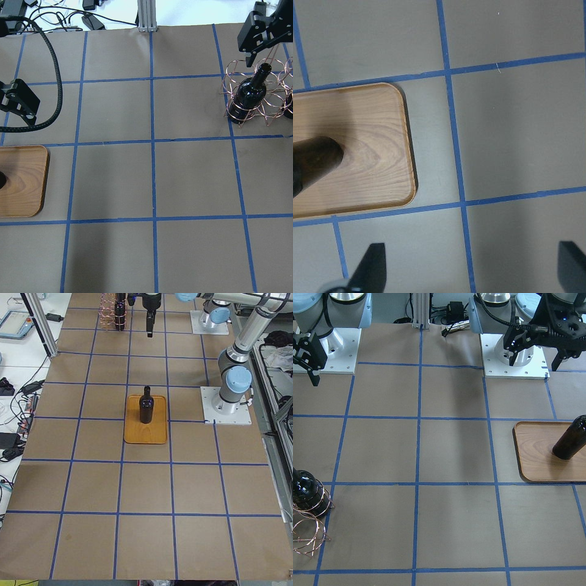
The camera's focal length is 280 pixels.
The tray at (372,122) — how far ahead of the fingertips along the approach axis? No need to be exact.
Answer:
Around 343 millimetres
In this wrist-cam shot, is the tray at (372,122) right of the fingers?
Answer:
Nope
Up or down from the gripper's aim in the wrist cam: how far to the tray at (372,122)? No need to be exact.
Answer:
66 millimetres up
